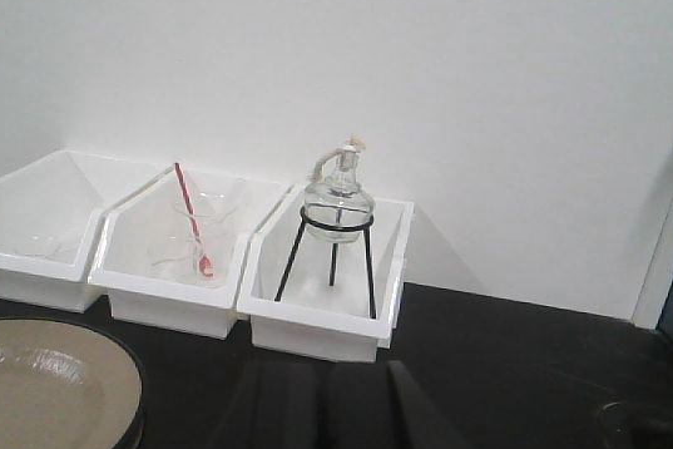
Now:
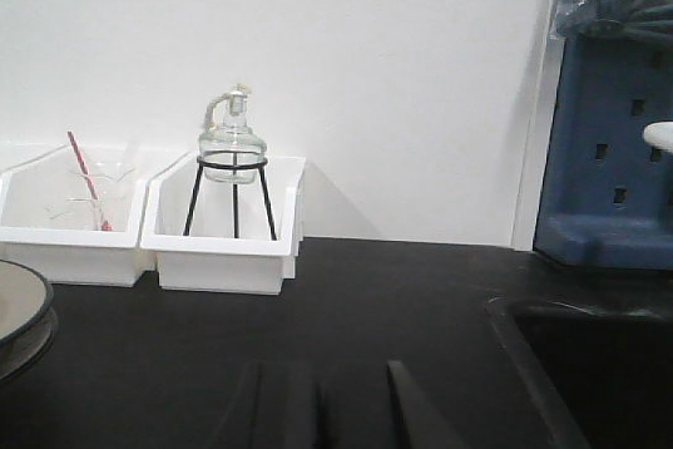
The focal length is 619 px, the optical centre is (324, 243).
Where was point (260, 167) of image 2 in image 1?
[365, 228]
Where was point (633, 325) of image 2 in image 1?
out of view
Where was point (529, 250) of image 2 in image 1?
[652, 328]
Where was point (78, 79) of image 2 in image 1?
[188, 103]
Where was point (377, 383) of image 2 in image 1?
on the gripper
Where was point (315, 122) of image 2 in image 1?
[428, 167]
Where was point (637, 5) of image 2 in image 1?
out of view
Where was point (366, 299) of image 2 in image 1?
[465, 386]
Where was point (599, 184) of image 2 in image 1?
out of view
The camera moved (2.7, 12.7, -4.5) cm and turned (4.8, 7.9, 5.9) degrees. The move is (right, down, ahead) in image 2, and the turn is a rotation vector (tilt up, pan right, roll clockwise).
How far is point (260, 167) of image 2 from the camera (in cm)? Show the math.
Match in image 1: (365, 228)
Lens distortion: small
Corrected for the turn = (365, 228) rotated by (-4.8, -7.9, -5.9) degrees = (281, 280)
Parallax in y = 280 - 167 = 113 px
Pixels from centre = 280 - 243 = 37 px
Depth = (focal length · move down - pixels from centre · move ahead) / parallax = (619 · 12.7 - 37 · (-4.5)) / 113 = (7861.3 - (-166.5)) / 113 = 8027.8 / 113 = 71.0 cm
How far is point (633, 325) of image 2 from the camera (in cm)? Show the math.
Match in image 1: out of view, so can't triangulate
Depth by eye ≈ 66.7 cm
